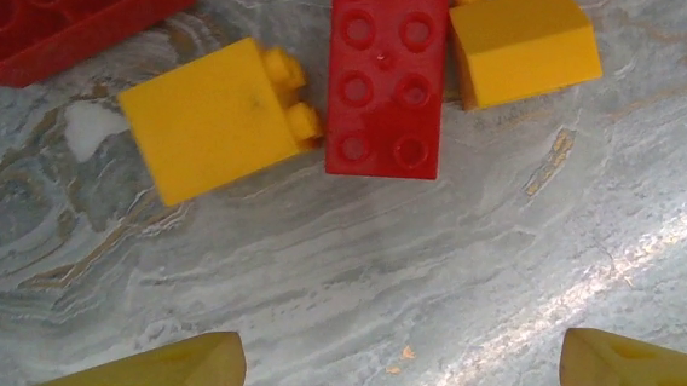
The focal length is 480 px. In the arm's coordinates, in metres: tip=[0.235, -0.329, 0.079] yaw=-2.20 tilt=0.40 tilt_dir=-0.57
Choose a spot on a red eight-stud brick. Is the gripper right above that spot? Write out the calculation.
Red eight-stud brick: at (387, 57)
Where the gripper would land: (404, 278)
Offset right in the picture ≈ -0.004 m
Offset up in the picture ≈ 0.066 m
Picture right, in the arm's axes = (cos(yaw), sin(yaw)) = (cos(-2.20), sin(-2.20)) = (-0.589, -0.808)
Picture up, in the arm's axes = (-sin(yaw), cos(yaw)) = (0.808, -0.589)
Move = offset right × picture right + offset up × picture up = -0.004 × (-0.589, -0.808) + 0.066 × (0.808, -0.589) = (0.056, -0.036) m
Goal = tip + move = (0.235, -0.329) + (0.056, -0.036) = (0.291, -0.365) m
Length of the move = √(0.056² + (-0.036)²) = 0.067 m
Lined up (within 0.02 m)? 0.067 ≥ 0.02, so no
